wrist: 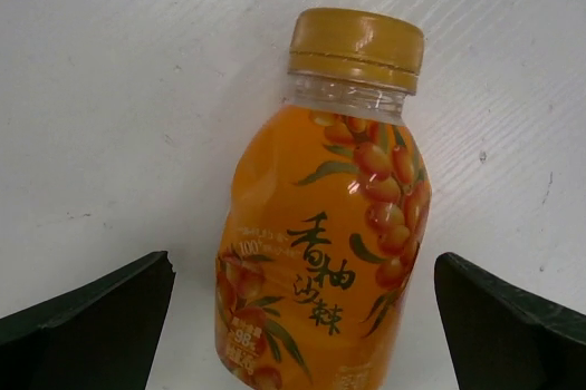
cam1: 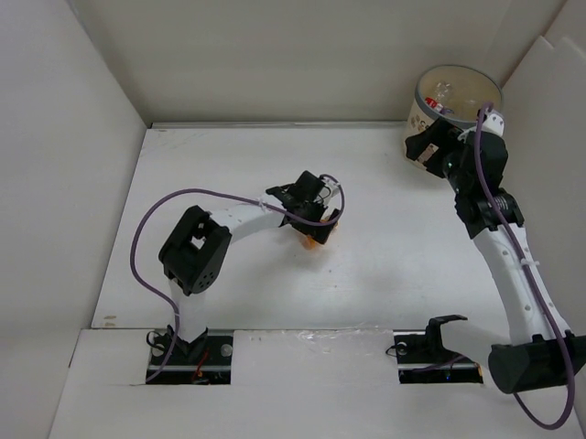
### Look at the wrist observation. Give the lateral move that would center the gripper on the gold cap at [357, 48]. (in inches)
0.6 in to the right

